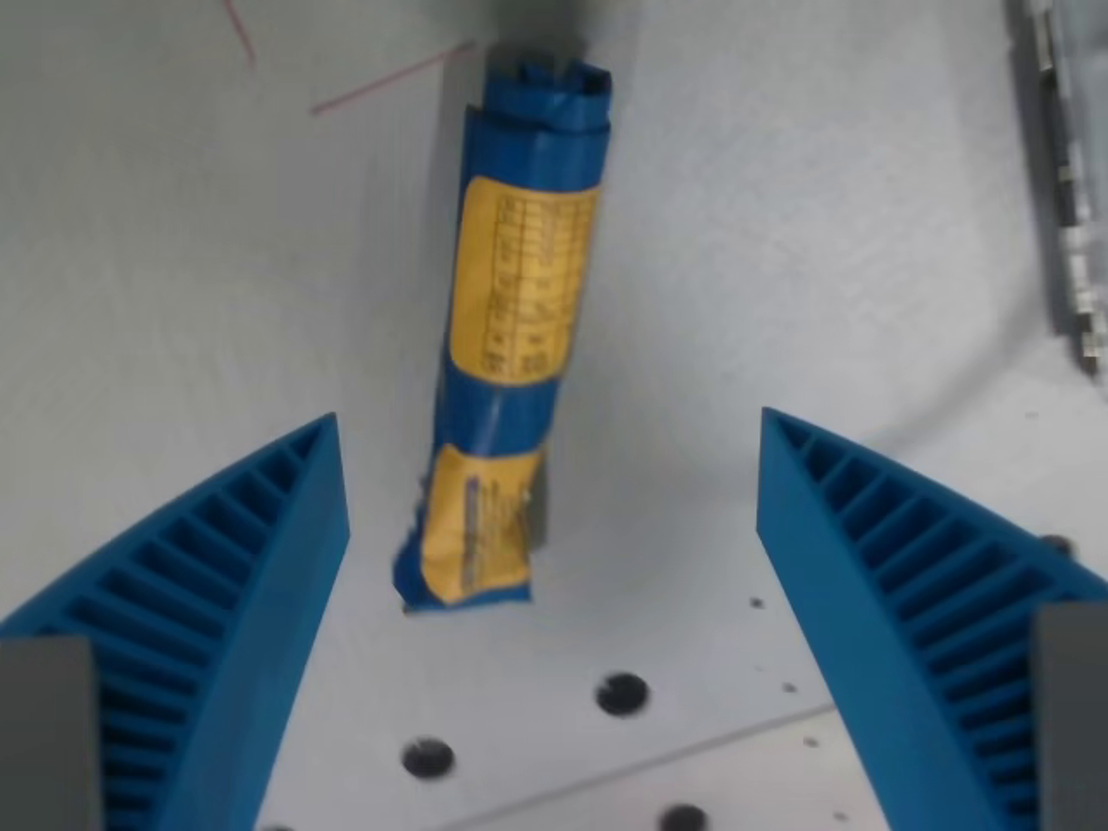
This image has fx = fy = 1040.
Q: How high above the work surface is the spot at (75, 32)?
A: Its height is 0.0 cm.
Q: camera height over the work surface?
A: The camera is at 27.6 cm.
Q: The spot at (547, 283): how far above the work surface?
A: Its height is 3.5 cm.
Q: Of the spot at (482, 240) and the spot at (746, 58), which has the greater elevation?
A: It's the spot at (482, 240).
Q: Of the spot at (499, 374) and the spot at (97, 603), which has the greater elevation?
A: It's the spot at (97, 603).
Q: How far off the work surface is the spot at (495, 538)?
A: It's 3.1 cm up.
